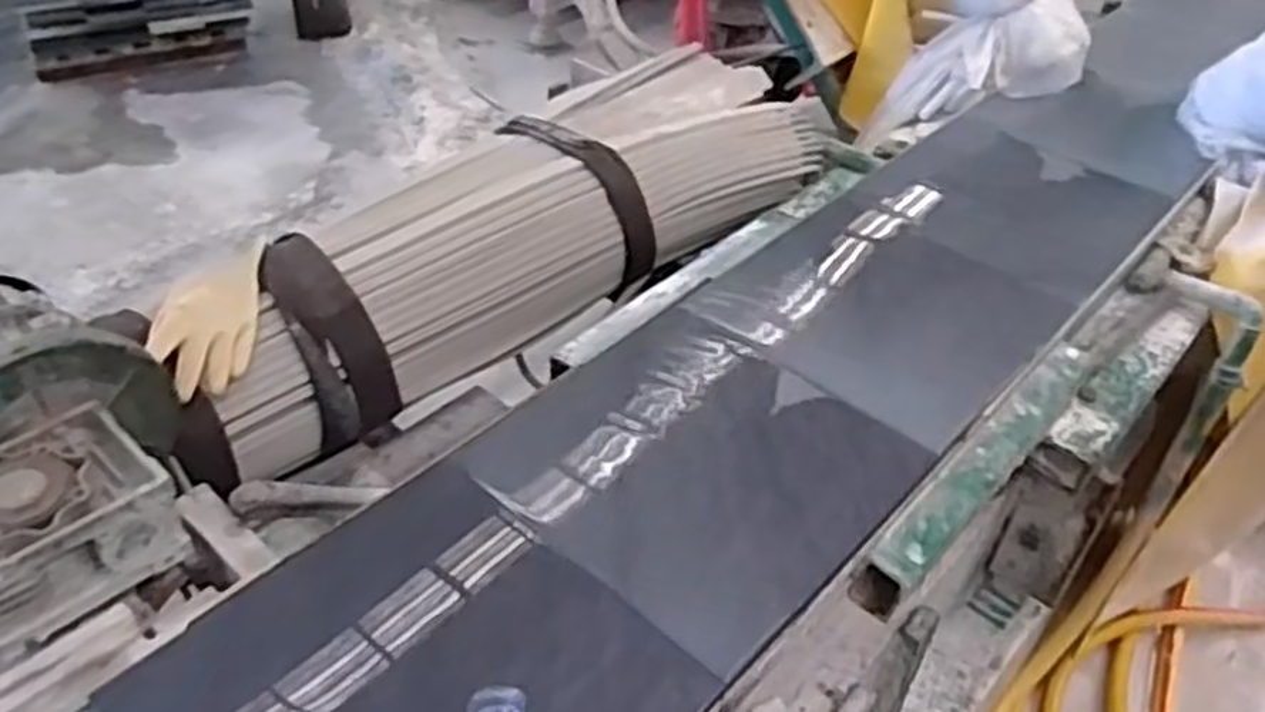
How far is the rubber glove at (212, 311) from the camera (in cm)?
108.8
